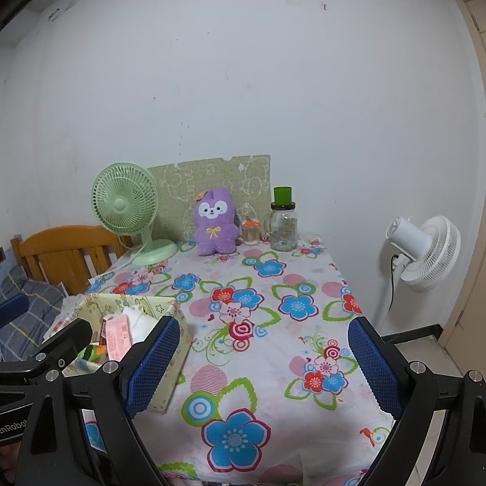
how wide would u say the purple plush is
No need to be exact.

13 centimeters

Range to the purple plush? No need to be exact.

68 centimeters

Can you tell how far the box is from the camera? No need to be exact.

34 centimeters

